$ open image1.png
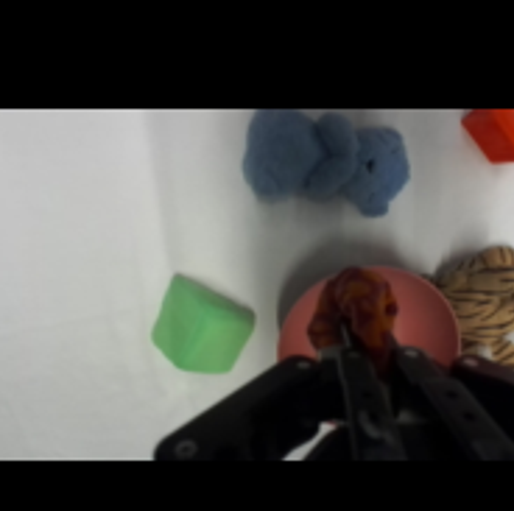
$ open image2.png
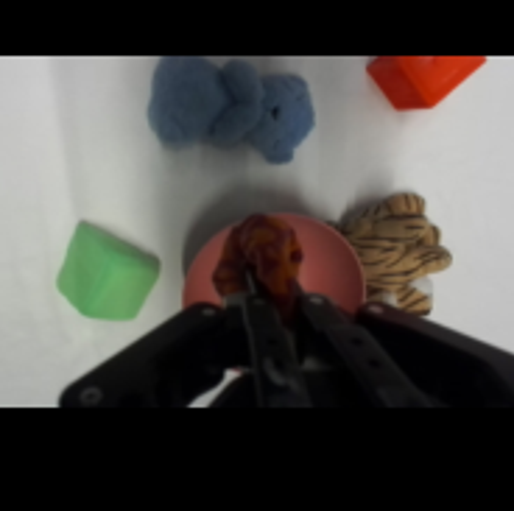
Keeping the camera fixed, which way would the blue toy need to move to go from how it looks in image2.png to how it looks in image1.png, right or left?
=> right
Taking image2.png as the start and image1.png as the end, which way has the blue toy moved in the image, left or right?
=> right
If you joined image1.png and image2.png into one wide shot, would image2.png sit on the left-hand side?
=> no
